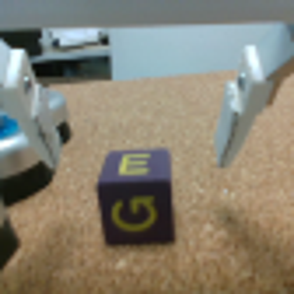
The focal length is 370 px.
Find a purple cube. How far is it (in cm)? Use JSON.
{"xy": [138, 194], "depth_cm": 16.9}
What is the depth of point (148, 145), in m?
0.295
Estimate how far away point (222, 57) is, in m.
0.926
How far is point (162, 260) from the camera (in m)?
0.169
